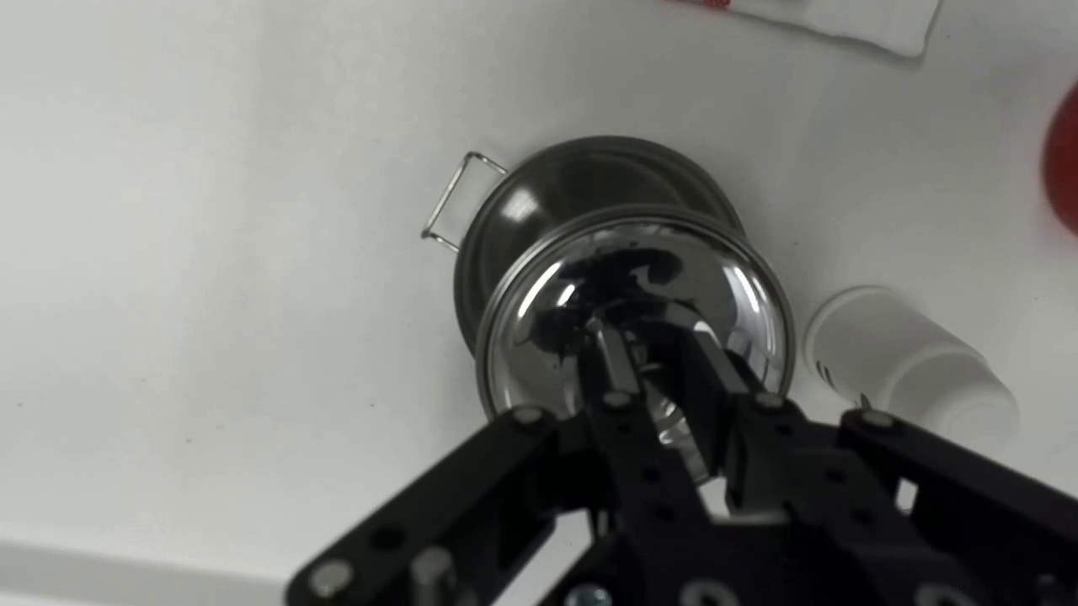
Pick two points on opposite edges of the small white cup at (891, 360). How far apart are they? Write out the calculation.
Real size ≈ 7.9 cm
Opposite edges: (819, 308), (1007, 445)
Apparent size = sqrt((1007 - 819)^2 + (445 - 308)^2) = 233 px
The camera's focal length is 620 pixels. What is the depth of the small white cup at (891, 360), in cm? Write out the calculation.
Depth = focal length * real size / apparent size = 620 * 7.9 / 233 = 21.0 cm
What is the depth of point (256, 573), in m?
0.277
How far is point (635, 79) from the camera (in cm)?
21.9
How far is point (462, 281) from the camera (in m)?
0.215
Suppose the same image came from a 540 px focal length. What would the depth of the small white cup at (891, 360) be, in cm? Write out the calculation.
Depth = focal length * real size / apparent size = 540 * 7.9 / 233 = 18.3 cm
